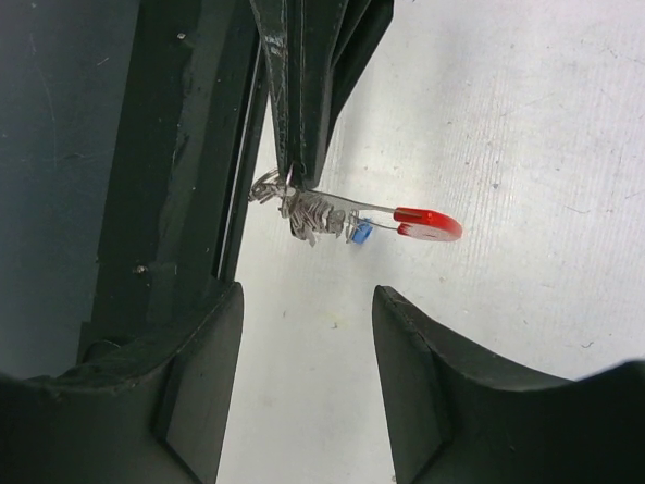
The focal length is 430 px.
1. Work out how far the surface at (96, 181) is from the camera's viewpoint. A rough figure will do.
That's 45 cm.
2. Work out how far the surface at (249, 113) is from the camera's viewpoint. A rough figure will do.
That's 42 cm.
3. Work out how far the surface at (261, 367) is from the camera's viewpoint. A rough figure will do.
That's 41 cm.
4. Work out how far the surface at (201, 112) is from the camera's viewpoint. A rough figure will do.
That's 43 cm.
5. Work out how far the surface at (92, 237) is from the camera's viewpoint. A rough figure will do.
That's 45 cm.
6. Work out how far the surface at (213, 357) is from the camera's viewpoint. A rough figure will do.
That's 11 cm.
